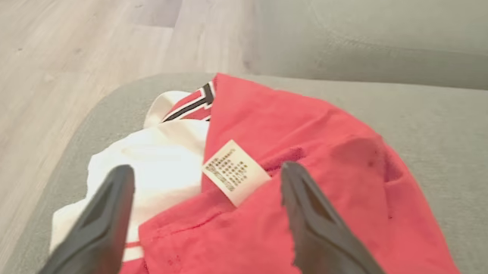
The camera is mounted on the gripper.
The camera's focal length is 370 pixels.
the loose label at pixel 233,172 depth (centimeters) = 20.6
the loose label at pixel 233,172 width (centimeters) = 3.0
